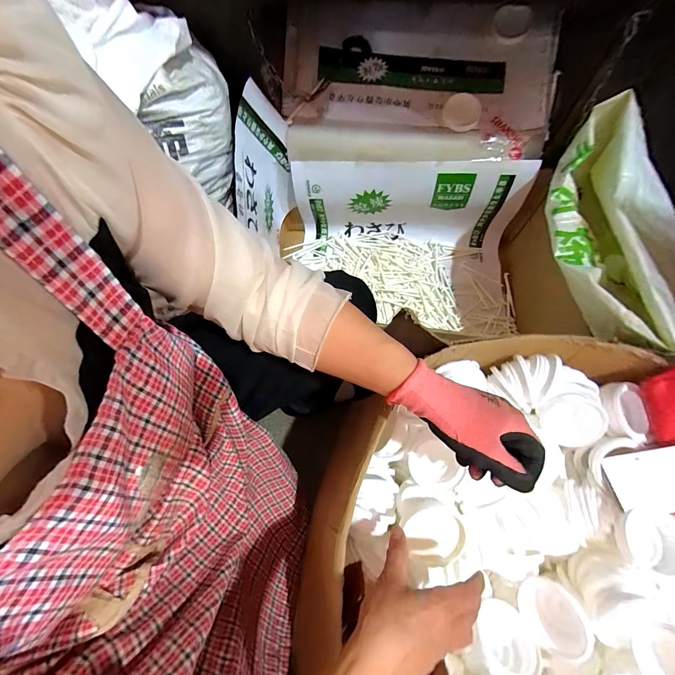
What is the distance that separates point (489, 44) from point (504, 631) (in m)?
1.06

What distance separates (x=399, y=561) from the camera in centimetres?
31.3

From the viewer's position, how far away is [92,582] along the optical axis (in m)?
0.23

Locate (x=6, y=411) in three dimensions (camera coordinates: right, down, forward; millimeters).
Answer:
(-178, 40, 173)

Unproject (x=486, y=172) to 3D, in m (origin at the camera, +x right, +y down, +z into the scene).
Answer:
(0.347, -0.384, 0.748)

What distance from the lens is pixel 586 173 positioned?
0.74 meters

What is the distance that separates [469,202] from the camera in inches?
32.22

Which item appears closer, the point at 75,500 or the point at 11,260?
the point at 11,260

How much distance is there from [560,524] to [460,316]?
0.54 meters

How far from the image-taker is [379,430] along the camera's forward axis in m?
0.38

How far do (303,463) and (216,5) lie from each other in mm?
908

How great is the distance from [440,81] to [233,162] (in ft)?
1.61

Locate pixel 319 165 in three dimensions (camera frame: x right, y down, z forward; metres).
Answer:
(-0.041, -0.399, 0.743)

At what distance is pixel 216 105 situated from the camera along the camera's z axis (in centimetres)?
53.1

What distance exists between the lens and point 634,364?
0.43 meters

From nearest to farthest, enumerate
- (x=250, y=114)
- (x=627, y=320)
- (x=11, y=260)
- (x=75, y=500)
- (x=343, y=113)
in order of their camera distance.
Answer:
(x=11, y=260)
(x=75, y=500)
(x=627, y=320)
(x=250, y=114)
(x=343, y=113)

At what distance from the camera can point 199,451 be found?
1.174 feet

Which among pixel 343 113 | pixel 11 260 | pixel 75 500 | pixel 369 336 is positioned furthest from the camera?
pixel 343 113

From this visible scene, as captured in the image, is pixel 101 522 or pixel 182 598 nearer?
pixel 101 522

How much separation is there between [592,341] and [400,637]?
411 millimetres

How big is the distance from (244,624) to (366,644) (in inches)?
8.39

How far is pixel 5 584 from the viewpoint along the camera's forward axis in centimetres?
16.7

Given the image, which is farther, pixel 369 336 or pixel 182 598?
pixel 182 598
